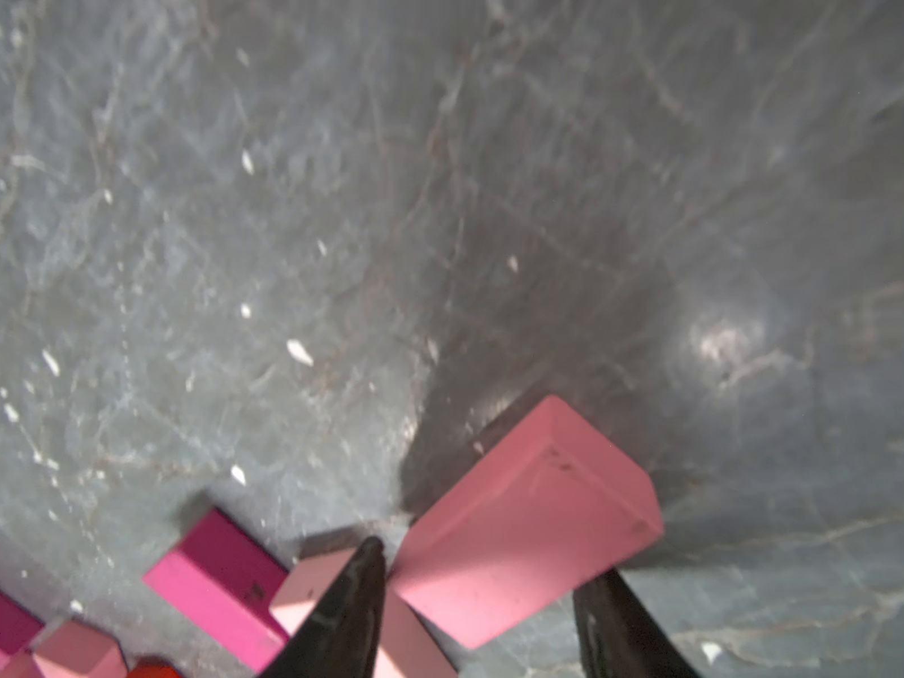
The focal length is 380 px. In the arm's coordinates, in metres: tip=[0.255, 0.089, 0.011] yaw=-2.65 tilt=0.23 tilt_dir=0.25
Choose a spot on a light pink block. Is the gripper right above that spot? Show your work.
Light pink block: pixel (526, 523)
Going straight down, the gripper lands at: (486, 556)
Gap right in the image ~ 0.010 m
Gap up in the image ~ 0.023 m
Image right, in the arm's axes = (cos(yaw), sin(yaw)) = (cos(-2.65), sin(-2.65)) = (-0.882, -0.472)
Image up, in the arm's axes = (-sin(yaw), cos(yaw)) = (0.472, -0.882)
Move = gap right * image right + gap up * image up = 0.010 * (-0.882, -0.472) + 0.023 * (0.472, -0.882) = (0.002, -0.025) m
Target = tip + move = (0.255, 0.089) + (0.002, -0.025) = (0.257, 0.064) m
Length of the move = sqrt(0.002**2 + (-0.025)**2) = 0.025 m
Lined up (within 0.02 m)? 0.025 >= 0.02, so no
